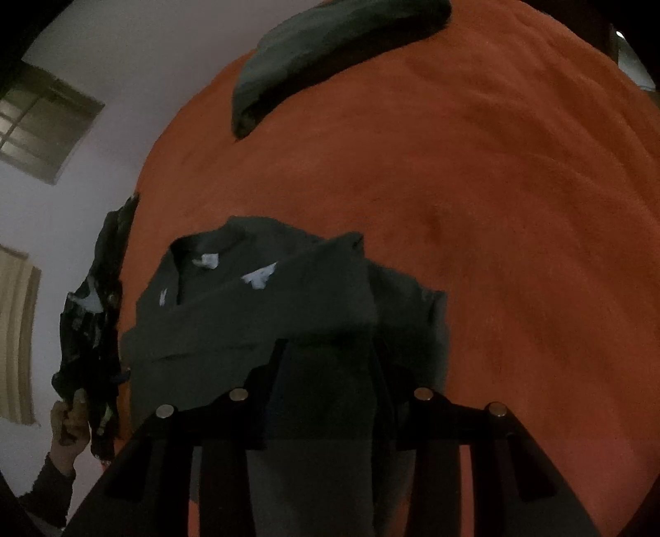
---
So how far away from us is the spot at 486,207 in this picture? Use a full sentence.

The spot at 486,207 has a depth from the camera of 0.130 m.

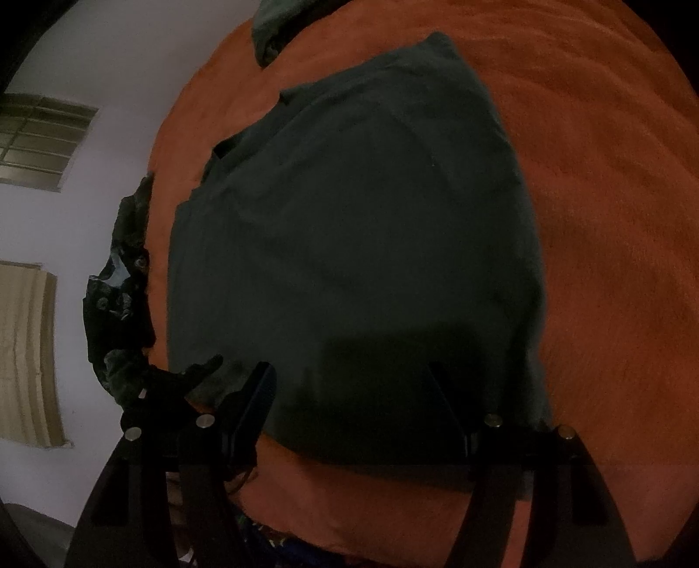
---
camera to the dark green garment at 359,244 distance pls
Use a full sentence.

In camera coordinates, the dark green garment at 359,244 has a depth of 0.165 m.

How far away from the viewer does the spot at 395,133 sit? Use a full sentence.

The z-distance from the camera to the spot at 395,133 is 0.153 m.

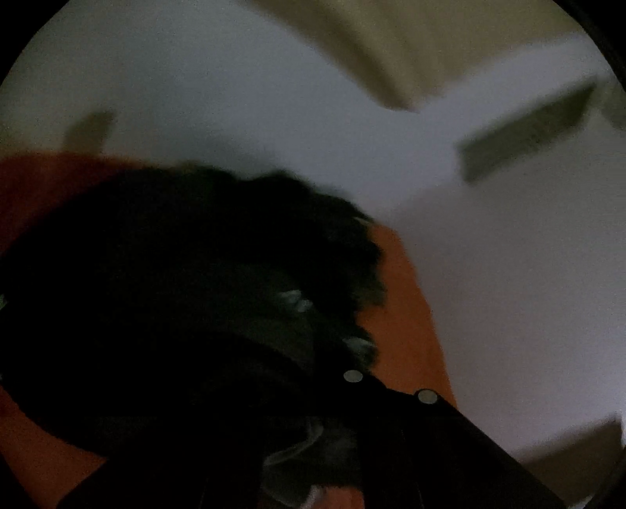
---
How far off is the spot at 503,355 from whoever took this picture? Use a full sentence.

The range from the camera to the spot at 503,355 is 0.623 m.

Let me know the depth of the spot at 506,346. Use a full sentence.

The camera depth at the spot at 506,346 is 0.619 m.

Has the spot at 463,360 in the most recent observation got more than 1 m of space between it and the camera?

no

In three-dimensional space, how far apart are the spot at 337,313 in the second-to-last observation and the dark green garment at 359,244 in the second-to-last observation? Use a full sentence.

Measured point to point, the spot at 337,313 in the second-to-last observation and the dark green garment at 359,244 in the second-to-last observation are 0.046 m apart.

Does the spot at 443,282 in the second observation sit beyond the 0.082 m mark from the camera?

yes

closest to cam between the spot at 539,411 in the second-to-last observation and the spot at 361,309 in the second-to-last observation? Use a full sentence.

Between the spot at 361,309 in the second-to-last observation and the spot at 539,411 in the second-to-last observation, the nearer to the camera turns out to be the spot at 539,411 in the second-to-last observation.

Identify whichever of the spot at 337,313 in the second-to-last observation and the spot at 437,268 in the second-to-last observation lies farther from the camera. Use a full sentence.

Checking the spot at 337,313 in the second-to-last observation against the spot at 437,268 in the second-to-last observation, the farther from the camera turns out to be the spot at 337,313 in the second-to-last observation.

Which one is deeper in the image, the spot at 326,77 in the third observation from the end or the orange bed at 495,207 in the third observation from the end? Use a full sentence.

Between the orange bed at 495,207 in the third observation from the end and the spot at 326,77 in the third observation from the end, the greater distance from the camera belongs to the spot at 326,77 in the third observation from the end.

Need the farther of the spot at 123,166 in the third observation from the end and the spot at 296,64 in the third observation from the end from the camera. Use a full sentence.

Looking at the spot at 123,166 in the third observation from the end and the spot at 296,64 in the third observation from the end, the one further back is the spot at 123,166 in the third observation from the end.

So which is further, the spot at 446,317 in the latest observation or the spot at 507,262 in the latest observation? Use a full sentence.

Comparing how far the spot at 446,317 in the latest observation and the spot at 507,262 in the latest observation are from the camera, the farther is the spot at 446,317 in the latest observation.

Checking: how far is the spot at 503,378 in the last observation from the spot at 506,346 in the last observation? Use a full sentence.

The distance of the spot at 503,378 in the last observation from the spot at 506,346 in the last observation is about 0.133 m.

